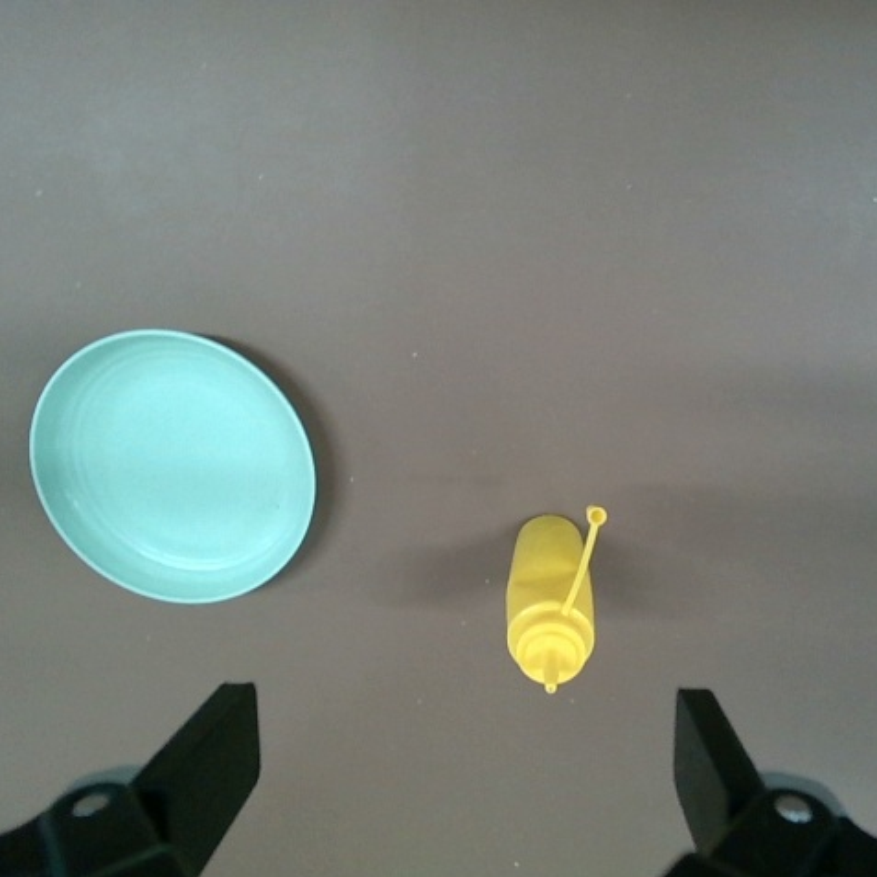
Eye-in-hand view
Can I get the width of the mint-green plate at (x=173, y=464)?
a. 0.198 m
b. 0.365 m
a
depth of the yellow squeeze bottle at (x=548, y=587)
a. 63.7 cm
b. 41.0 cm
b
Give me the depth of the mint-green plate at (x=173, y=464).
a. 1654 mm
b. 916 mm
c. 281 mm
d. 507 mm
d
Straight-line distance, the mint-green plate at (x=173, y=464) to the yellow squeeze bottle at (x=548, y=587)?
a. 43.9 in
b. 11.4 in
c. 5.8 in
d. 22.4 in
b
